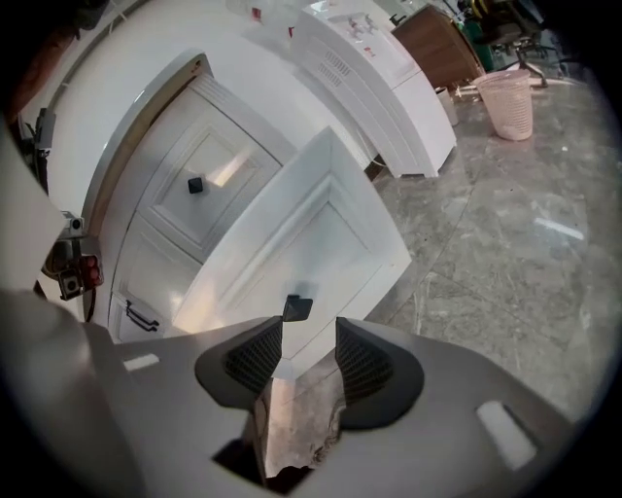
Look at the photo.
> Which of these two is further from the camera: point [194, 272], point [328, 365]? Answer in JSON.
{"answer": "point [328, 365]"}
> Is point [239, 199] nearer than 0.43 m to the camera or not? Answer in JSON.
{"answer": true}
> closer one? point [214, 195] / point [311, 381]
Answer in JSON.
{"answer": "point [214, 195]"}
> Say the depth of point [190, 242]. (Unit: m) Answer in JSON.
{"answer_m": 0.280}
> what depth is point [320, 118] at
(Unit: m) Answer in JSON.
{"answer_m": 0.676}
